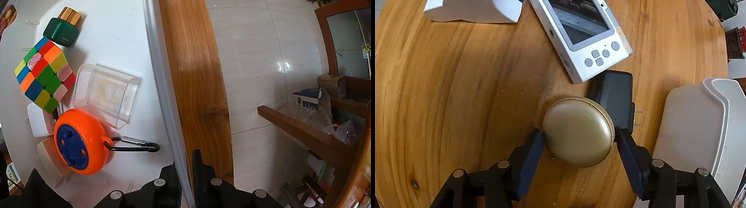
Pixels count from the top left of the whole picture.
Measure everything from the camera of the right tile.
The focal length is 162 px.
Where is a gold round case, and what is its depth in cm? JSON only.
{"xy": [578, 134], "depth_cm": 10.4}
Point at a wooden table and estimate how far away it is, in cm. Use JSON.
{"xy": [446, 99], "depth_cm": 9.9}
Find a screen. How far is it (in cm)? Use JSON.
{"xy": [578, 27], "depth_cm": 11.5}
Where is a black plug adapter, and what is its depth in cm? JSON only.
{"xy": [614, 94], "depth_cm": 12.6}
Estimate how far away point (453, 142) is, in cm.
9.9
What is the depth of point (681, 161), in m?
0.121
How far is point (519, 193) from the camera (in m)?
0.063
